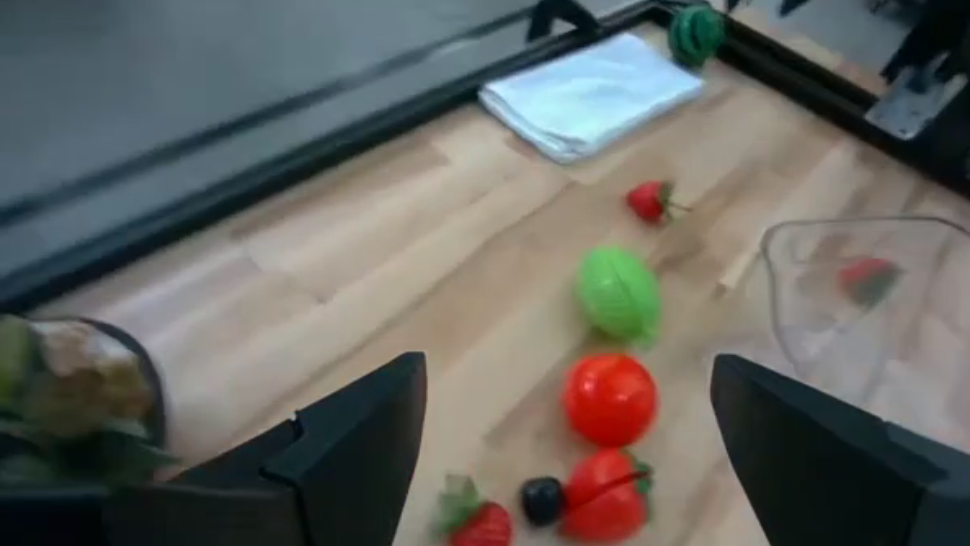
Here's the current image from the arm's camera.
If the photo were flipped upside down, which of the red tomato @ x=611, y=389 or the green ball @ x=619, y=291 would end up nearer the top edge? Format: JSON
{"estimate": "the red tomato"}

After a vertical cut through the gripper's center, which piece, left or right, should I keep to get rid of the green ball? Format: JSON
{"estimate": "left"}

